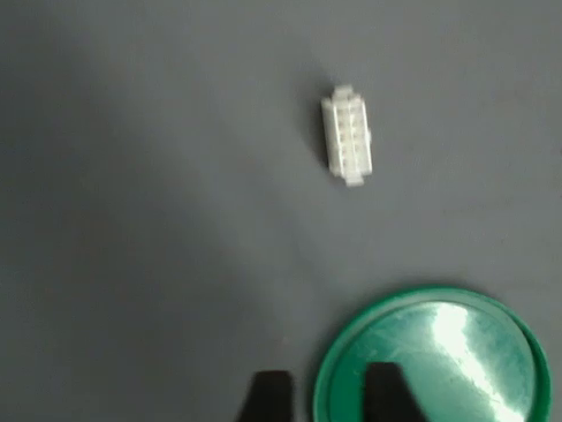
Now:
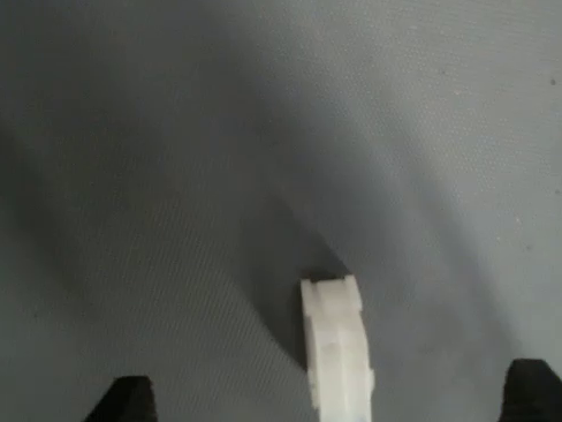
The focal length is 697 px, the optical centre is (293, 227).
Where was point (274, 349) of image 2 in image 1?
[303, 156]
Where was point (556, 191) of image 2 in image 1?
[474, 38]
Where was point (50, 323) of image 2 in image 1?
[160, 140]
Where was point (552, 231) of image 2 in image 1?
[474, 64]
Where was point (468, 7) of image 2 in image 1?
out of view
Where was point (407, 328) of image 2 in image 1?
[388, 137]
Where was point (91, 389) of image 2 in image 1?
[185, 188]
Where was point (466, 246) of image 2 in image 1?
[422, 77]
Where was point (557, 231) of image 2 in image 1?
[478, 64]
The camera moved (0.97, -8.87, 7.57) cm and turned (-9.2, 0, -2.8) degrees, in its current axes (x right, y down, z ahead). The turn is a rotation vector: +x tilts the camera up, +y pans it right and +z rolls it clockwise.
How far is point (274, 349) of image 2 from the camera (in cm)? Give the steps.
Match in image 1: (303, 156)
Lens distortion: small
With the camera's turn undone = (303, 156) rotated by (9.2, 0, 2.8) degrees = (310, 41)
Parallax in y = 41 - 349 = -308 px
Pixels from centre = 41 - 227 = -186 px
Depth = (focal length * move down - pixels from centre * move ahead) / parallax = (697 * (-8.87) - (-186) * 7.57) / (-308) = (-6182.39 - (-1408.02)) / (-308) = -4774.37 / (-308) = 15.5 cm
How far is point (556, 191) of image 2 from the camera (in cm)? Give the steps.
Match in image 1: (474, 38)
Lens distortion: small
With the camera's turn undone = (474, 38) rotated by (9.2, 0, 2.8) degrees = (497, -79)
Parallax in y = -79 - 191 = -270 px
Pixels from centre = -79 - 227 = -306 px
Depth = (focal length * move down - pixels from centre * move ahead) / parallax = (697 * (-8.87) - (-306) * 7.57) / (-270) = (-6182.39 - (-2316.42)) / (-270) = -3865.97 / (-270) = 14.3 cm
